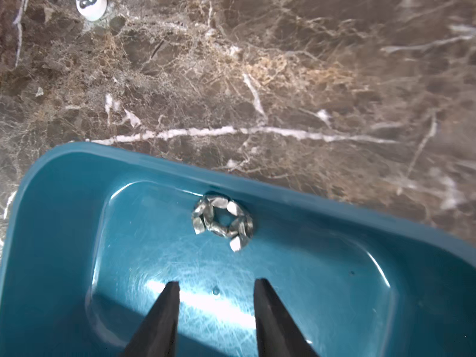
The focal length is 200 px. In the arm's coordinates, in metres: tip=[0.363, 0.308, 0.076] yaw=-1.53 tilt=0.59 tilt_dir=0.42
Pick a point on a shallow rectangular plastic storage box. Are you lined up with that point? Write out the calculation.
Shallow rectangular plastic storage box: at (382, 286)
Spot straight below the gripper: (232, 257)
Gap right in the image: about 0.097 m
Gap up in the image: about -0.011 m
Image right, in the arm's axes = (cos(yaw), sin(yaw)) = (cos(-1.53), sin(-1.53)) = (0.041, -0.999)
Image up, in the arm's axes = (-sin(yaw), cos(yaw)) = (0.999, 0.041)
Move = gap right * image right + gap up * image up = 0.097 * (0.041, -0.999) + (-0.011) * (0.999, 0.041) = (-0.007, -0.097) m
Goal = tip + move = (0.363, 0.308) + (-0.007, -0.097) = (0.356, 0.211) m
Distance to move = sqrt((-0.007)^2 + (-0.097)^2) = 0.097 m
Lined up (within 0.02 m)? 0.097 >= 0.02, so no
